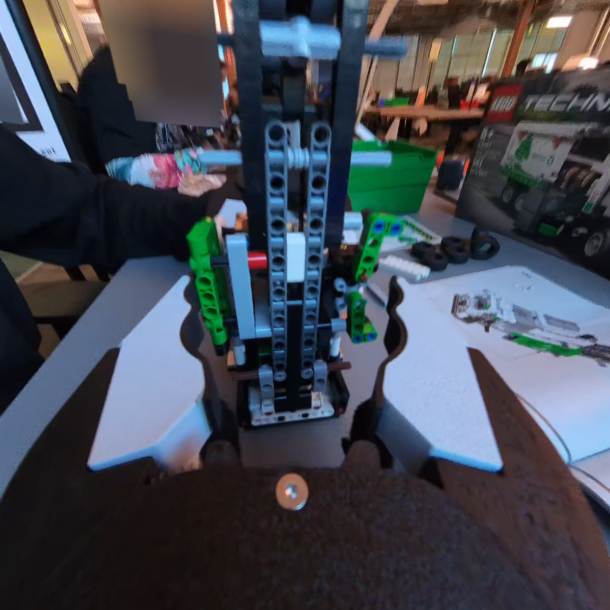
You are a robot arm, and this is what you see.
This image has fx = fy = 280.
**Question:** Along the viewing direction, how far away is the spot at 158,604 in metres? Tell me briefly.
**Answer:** Depth: 0.038 m.

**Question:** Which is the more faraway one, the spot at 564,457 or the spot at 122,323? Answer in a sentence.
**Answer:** I think the spot at 122,323.

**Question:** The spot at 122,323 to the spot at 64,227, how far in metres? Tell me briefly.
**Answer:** Roughly 0.185 m in a straight line.

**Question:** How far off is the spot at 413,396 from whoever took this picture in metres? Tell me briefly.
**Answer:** Close to 0.072 m.

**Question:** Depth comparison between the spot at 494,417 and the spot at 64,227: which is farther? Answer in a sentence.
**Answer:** The more distant is the spot at 64,227.

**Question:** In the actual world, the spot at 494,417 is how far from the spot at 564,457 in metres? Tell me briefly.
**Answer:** Around 0.143 m, point to point.

